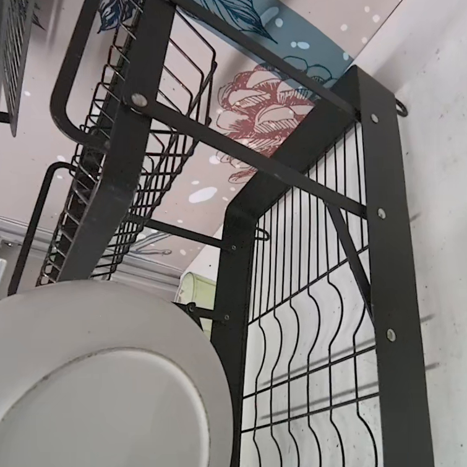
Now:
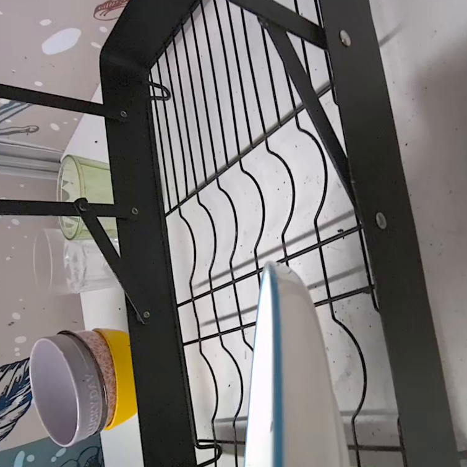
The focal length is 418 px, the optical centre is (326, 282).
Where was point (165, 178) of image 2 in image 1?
[254, 296]
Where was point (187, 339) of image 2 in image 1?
[245, 428]
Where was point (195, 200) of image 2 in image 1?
[271, 314]
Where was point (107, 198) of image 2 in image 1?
[209, 305]
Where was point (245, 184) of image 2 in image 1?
[309, 306]
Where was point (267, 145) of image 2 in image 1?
[328, 278]
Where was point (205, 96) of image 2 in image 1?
[292, 240]
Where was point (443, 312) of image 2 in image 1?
[443, 420]
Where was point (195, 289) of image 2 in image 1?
[259, 385]
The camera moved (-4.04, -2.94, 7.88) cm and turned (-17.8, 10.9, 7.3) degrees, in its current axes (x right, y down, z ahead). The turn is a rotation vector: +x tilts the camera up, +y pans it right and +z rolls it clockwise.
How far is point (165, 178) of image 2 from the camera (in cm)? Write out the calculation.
Match in image 1: (254, 296)
Lens distortion: small, but non-square pixels can throw off triangulation
Depth by eye ≈ 42.9 cm
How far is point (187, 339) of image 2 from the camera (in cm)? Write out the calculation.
Match in image 1: (245, 428)
Lens distortion: small, but non-square pixels can throw off triangulation
Depth by eye ≈ 41.1 cm
